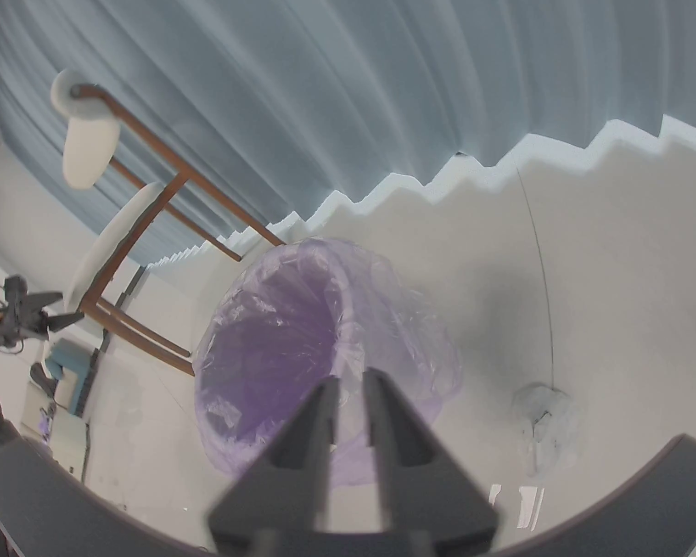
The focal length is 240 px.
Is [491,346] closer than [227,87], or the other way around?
[491,346]

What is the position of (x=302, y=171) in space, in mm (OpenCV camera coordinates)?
(-134, -310, 648)

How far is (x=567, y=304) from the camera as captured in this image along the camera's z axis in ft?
0.827

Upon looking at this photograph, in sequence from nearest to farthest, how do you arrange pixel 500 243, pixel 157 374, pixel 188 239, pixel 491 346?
pixel 491 346 → pixel 500 243 → pixel 157 374 → pixel 188 239

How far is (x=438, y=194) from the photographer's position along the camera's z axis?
0.490 meters

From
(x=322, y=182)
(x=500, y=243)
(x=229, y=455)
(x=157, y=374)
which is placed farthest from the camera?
(x=157, y=374)

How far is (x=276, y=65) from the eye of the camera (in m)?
0.361

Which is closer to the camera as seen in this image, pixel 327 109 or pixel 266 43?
pixel 266 43

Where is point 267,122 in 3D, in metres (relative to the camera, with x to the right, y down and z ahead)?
(-0.217, -0.408, 0.535)

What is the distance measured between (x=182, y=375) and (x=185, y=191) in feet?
2.381

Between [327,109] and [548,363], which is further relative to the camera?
[327,109]

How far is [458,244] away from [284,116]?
0.539 metres

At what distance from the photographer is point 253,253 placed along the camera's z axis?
870 mm

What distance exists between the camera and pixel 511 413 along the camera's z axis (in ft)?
0.787

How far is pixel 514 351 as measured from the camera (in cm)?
27.4

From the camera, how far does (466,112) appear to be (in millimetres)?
379

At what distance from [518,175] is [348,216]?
17.00 inches

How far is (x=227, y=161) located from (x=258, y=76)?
327 mm

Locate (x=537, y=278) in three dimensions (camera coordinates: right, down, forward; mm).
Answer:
(278, 6, 293)

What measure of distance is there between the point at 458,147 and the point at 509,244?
0.963 ft

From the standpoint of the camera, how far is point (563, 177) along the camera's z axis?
1.053 feet

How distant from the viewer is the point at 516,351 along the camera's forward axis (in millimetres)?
273

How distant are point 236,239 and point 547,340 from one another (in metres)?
1.137
